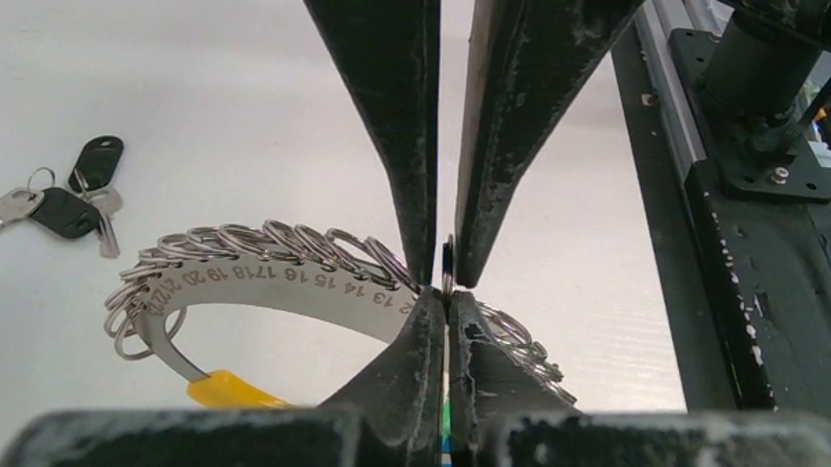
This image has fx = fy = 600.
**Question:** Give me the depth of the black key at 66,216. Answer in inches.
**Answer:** 12.1

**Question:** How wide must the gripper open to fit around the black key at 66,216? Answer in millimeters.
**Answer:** 23

